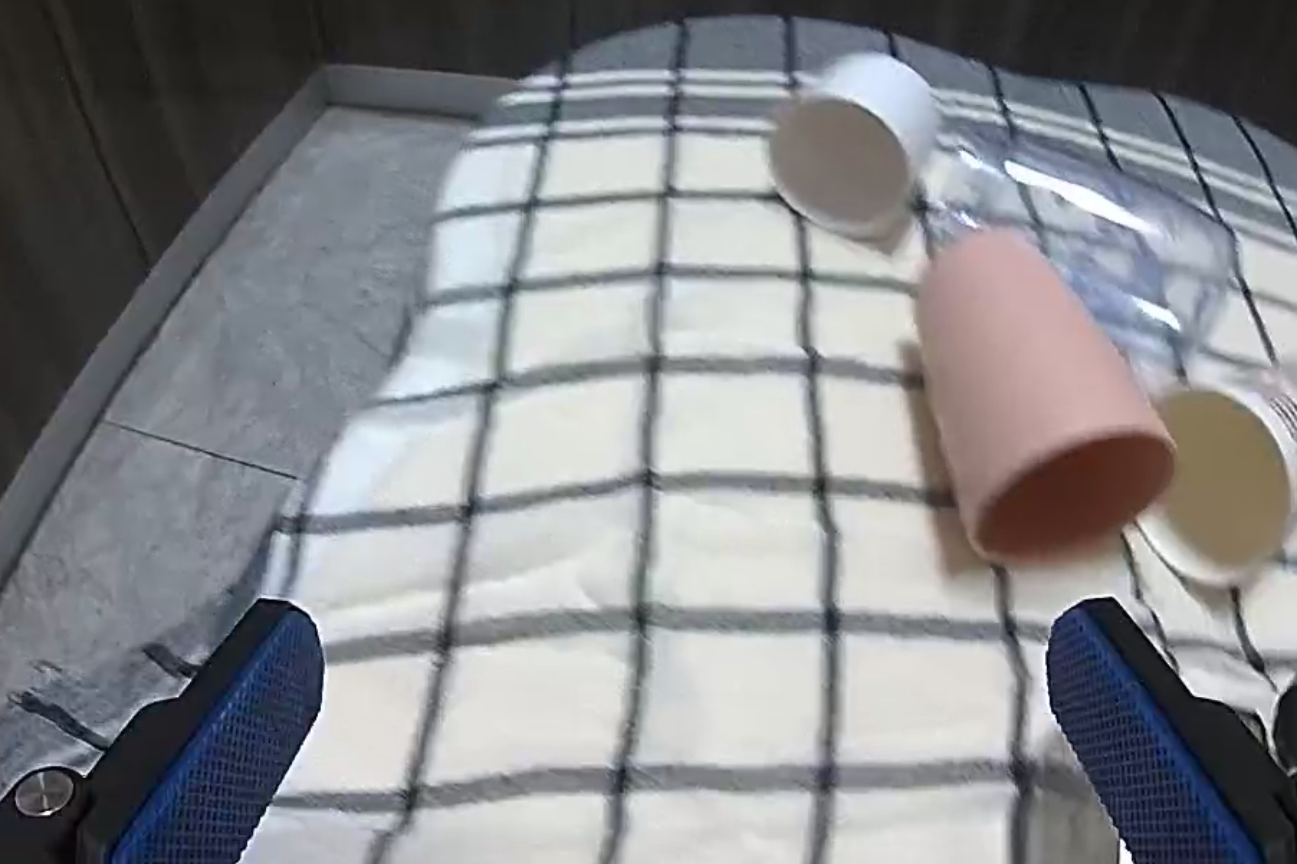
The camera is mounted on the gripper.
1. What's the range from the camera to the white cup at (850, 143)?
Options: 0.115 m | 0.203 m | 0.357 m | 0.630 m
0.357 m
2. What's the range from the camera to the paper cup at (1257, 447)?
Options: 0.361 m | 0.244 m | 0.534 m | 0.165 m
0.244 m
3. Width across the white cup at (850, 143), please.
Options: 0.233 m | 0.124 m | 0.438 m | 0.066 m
0.066 m
